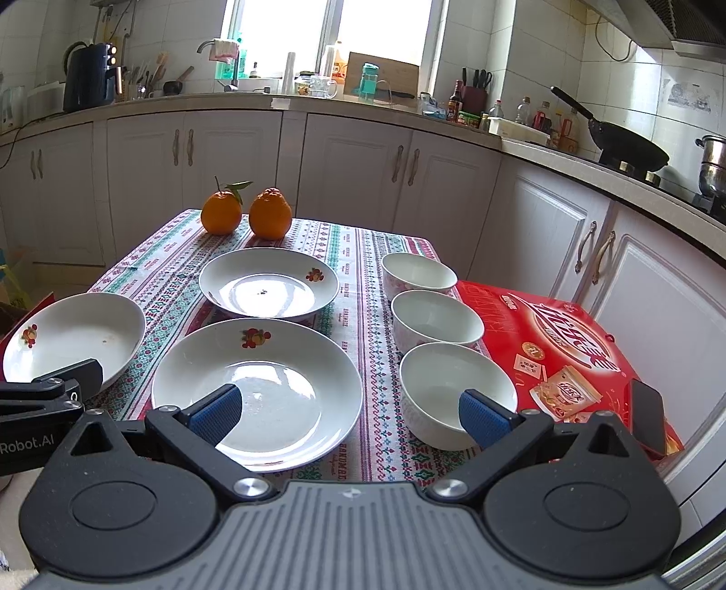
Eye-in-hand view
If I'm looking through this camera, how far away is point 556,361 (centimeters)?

44.6 centimeters.

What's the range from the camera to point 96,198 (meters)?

1.099 meters.

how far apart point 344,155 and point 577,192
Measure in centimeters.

79.6 centimeters.

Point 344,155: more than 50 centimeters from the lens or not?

Yep.

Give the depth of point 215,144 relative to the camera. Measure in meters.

1.065 meters.

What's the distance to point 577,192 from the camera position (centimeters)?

72.8 centimeters.

